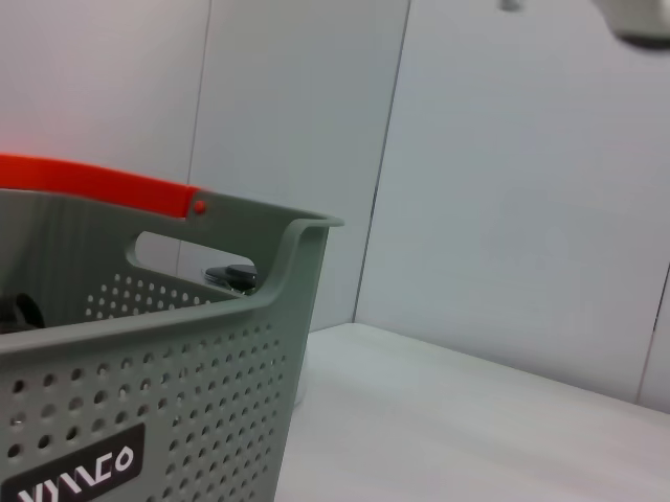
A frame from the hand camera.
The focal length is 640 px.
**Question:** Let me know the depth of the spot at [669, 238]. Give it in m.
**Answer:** 0.784 m

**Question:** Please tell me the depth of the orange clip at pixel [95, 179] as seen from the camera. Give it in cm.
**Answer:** 46.2 cm

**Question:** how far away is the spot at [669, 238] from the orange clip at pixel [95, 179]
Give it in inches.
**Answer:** 26.2 in

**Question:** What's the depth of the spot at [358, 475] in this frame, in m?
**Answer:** 0.483 m

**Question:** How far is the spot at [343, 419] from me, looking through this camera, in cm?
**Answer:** 58.5 cm

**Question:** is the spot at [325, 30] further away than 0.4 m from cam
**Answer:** yep

